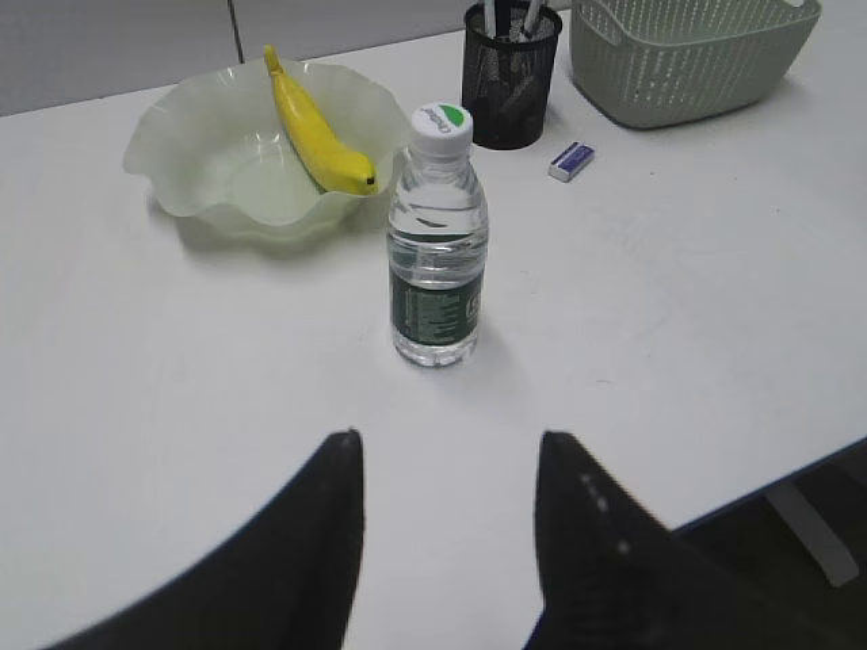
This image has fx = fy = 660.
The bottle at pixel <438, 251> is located 24.4cm from the end effector's fingertips.
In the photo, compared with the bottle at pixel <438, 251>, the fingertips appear lower.
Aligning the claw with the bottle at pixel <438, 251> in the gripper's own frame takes 0.2cm to the left and 2.8cm down.
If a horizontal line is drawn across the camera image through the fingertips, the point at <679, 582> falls below it.
